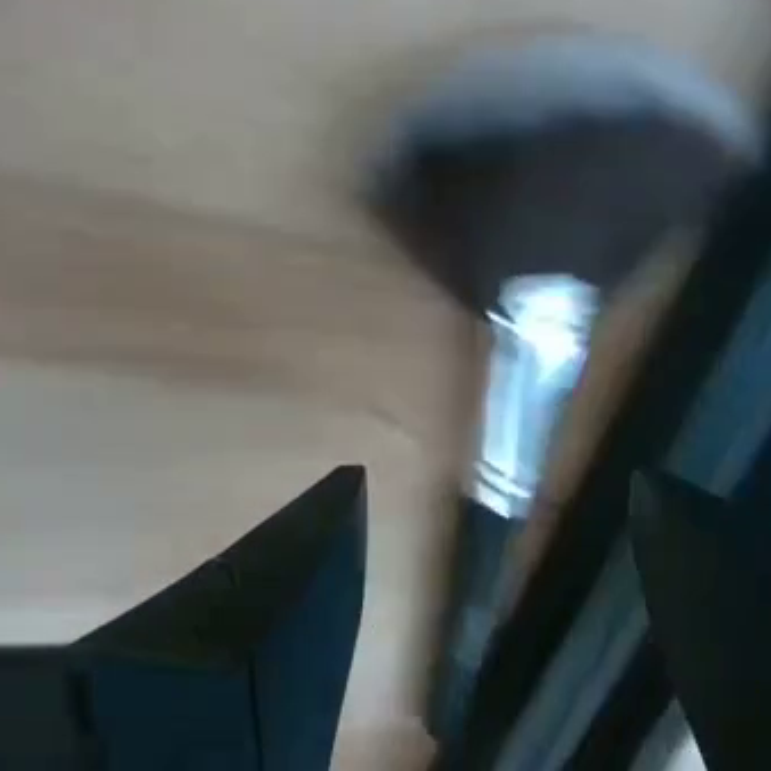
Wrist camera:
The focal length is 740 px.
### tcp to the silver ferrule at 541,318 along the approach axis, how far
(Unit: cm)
Close to 3.5cm.

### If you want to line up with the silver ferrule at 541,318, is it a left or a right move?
From what I can see, right.

